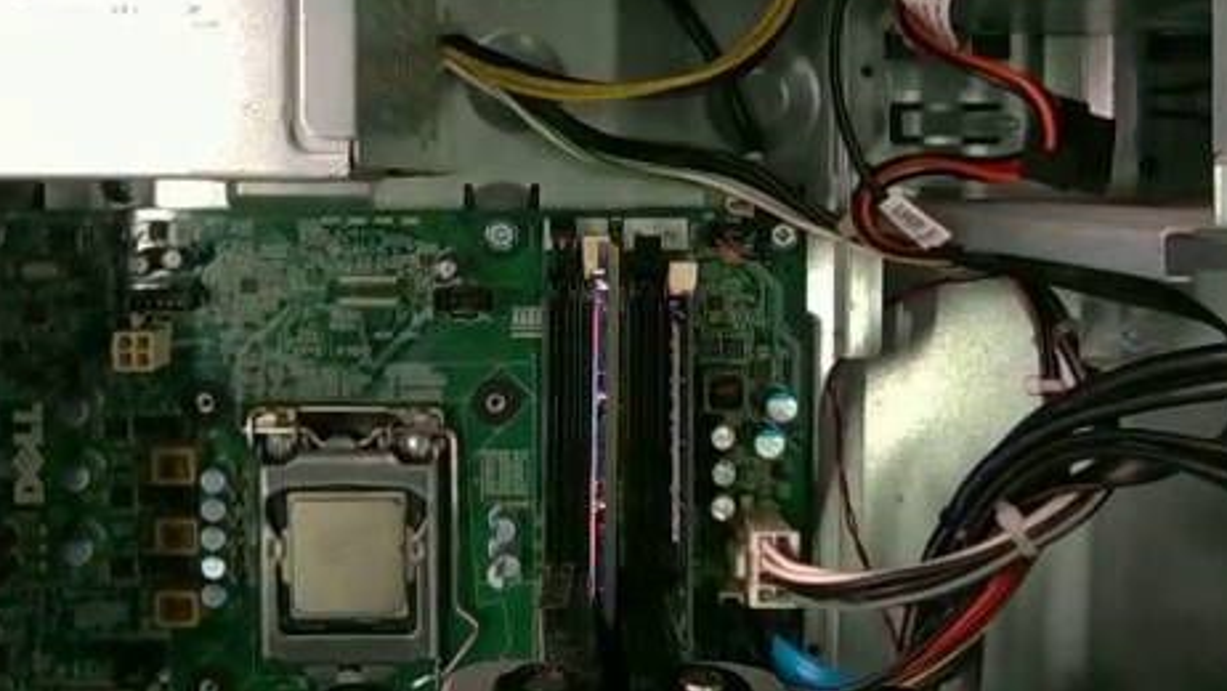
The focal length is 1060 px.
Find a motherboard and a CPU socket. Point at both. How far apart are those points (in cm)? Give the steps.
Motherboard: at (227, 461), depth: about 27.1 cm
CPU socket: at (357, 503), depth: about 26.7 cm
Gap in the image plane: about 3.6 cm
Depth gap = 27.1 - 26.7 = 0.4 cm
Total distance = sqrt(gap in the image plane^2 + depth gap^2) = sqrt(3.6^2 + 0.4^2) = 3.6 cm
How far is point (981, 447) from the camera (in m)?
0.288
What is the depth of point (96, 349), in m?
0.271
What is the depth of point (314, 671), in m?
0.271
